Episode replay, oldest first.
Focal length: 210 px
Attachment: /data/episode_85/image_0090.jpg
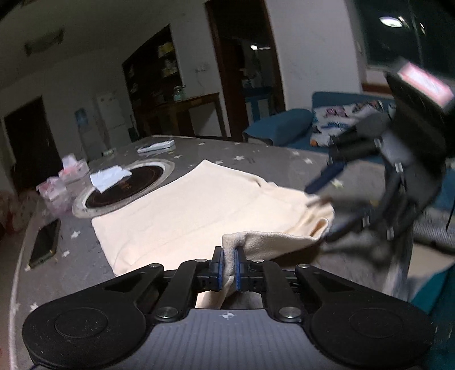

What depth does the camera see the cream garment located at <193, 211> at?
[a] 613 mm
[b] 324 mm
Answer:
b
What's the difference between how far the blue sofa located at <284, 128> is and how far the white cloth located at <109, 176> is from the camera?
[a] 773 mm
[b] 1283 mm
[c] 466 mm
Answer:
a
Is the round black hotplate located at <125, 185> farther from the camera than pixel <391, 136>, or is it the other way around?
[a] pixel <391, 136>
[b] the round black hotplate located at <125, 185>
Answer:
b
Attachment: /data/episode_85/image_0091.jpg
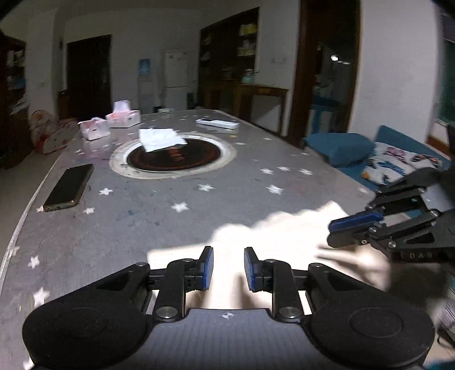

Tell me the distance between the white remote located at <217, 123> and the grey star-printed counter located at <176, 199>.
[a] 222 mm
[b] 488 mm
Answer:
b
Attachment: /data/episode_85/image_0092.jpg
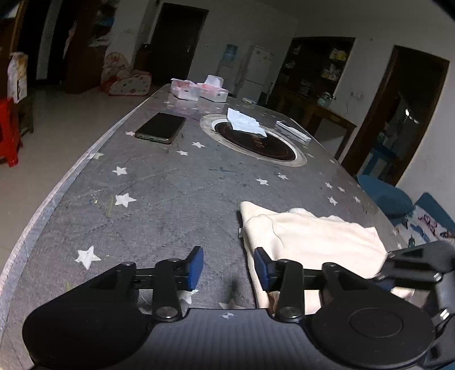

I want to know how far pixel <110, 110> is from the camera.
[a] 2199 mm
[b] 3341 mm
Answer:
a
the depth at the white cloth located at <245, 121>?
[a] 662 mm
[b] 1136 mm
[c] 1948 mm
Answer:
a
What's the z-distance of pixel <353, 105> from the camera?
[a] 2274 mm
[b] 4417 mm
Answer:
a
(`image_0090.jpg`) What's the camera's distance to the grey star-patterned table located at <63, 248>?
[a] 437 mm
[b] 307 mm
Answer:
b
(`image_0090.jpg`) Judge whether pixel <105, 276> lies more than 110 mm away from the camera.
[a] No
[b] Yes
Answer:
b
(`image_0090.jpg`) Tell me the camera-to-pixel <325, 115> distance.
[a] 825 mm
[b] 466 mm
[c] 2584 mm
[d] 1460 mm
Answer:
d
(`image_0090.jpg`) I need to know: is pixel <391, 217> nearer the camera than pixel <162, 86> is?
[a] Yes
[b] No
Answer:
a
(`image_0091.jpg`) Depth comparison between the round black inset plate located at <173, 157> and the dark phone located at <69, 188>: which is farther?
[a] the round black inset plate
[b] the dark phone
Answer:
a
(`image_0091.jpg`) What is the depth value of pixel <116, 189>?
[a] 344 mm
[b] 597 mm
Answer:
a
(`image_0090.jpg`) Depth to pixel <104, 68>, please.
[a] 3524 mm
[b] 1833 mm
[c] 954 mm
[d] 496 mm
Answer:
a
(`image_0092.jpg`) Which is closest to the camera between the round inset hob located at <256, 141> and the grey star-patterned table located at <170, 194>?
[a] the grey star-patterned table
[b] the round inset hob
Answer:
a
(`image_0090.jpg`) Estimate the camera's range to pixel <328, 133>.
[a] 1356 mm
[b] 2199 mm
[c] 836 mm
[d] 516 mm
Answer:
a
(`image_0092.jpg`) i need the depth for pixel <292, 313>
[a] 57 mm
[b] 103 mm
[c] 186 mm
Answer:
a
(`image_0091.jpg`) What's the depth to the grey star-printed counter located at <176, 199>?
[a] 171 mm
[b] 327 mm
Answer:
b
